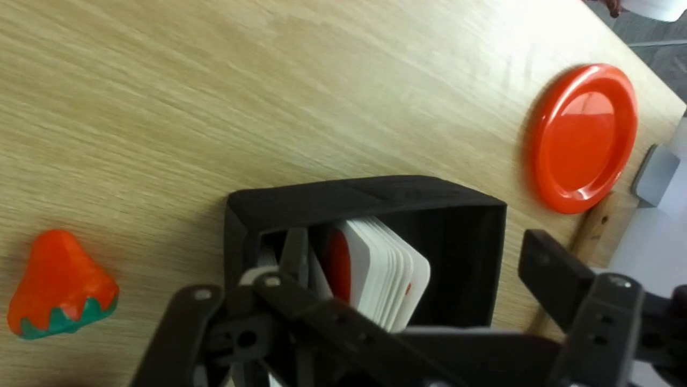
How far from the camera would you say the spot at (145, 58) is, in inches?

7.9 inches

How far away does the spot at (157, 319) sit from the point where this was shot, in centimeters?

24.1 centimeters

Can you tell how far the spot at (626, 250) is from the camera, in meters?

0.456 meters

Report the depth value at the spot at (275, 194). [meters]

0.233 meters

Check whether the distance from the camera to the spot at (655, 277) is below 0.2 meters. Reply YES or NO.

NO

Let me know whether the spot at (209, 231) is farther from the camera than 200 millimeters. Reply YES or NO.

YES

